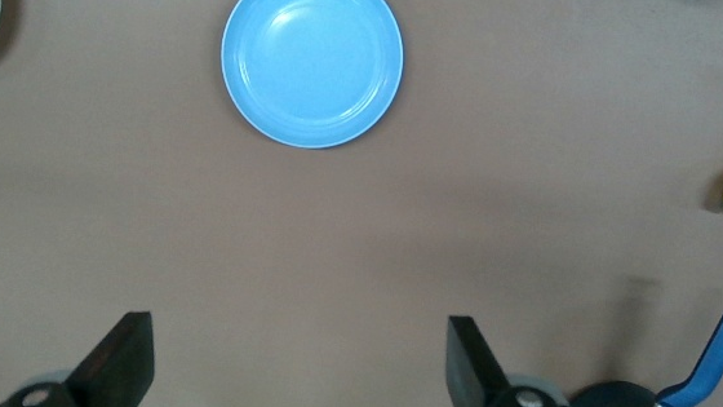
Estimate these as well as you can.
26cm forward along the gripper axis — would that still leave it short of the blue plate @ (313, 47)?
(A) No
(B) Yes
(B) Yes
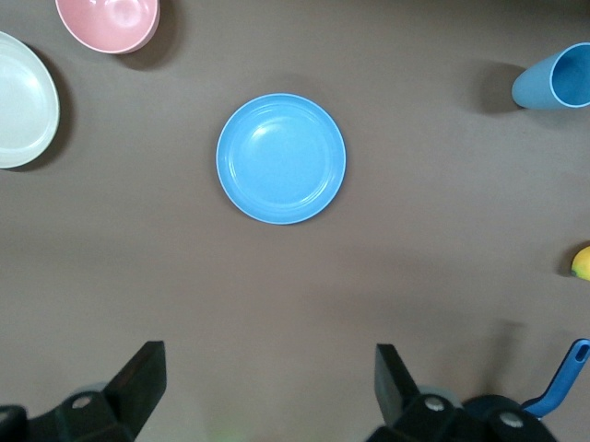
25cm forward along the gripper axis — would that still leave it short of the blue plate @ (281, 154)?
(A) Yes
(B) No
(A) Yes
